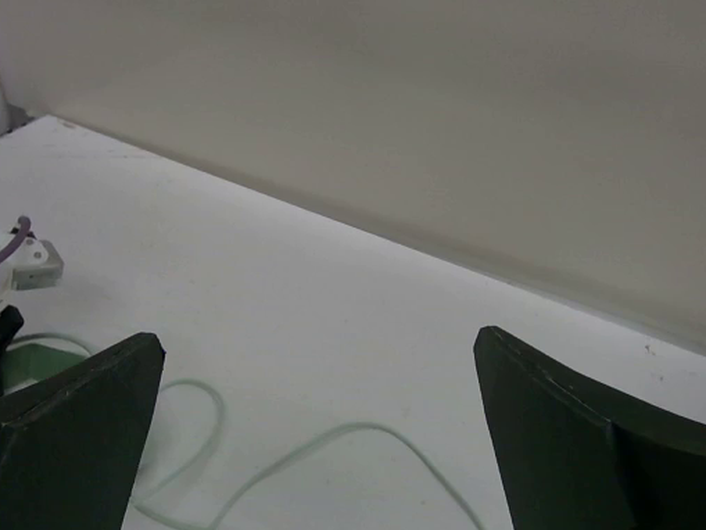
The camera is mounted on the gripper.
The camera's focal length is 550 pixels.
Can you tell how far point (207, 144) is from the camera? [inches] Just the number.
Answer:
32.2
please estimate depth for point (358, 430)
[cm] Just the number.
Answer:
53.0
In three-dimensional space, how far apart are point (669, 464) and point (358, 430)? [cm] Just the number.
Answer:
48.7
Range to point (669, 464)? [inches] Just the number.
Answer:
2.5
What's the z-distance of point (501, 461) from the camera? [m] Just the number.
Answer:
0.129
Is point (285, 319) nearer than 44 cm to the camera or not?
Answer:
No.
